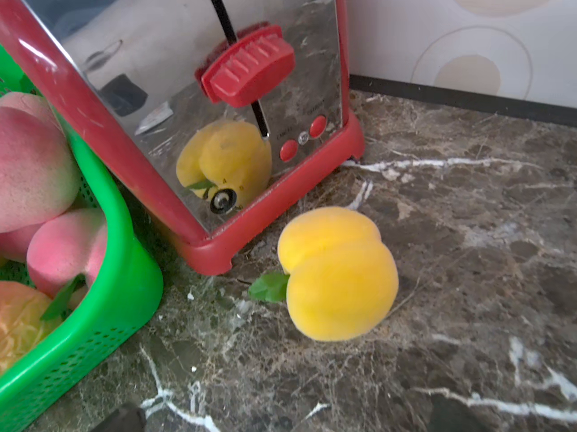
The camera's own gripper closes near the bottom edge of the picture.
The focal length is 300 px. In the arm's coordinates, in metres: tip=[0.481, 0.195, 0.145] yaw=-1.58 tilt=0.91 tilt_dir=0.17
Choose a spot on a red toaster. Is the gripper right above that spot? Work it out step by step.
Red toaster: at (148, 131)
Where the gripper would land: (330, 402)
Offset right in the picture ≈ -0.070 m
Offset up in the picture ≈ 0.112 m
Picture right, in the arm's axes = (cos(yaw), sin(yaw)) = (cos(-1.58), sin(-1.58)) = (-0.009, -1.000)
Picture up, in the arm's axes = (-sin(yaw), cos(yaw)) = (1.000, -0.009)
Move = offset right × picture right + offset up × picture up = -0.070 × (-0.009, -1.000) + 0.112 × (1.000, -0.009) = (0.113, 0.069) m
New position = tip + move = (0.481, 0.195) + (0.113, 0.069) = (0.594, 0.264) m
Distance to move = √(0.113² + 0.069²) = 0.132 m
Lined up (within 0.02 m)? 0.132 ≥ 0.02, so no
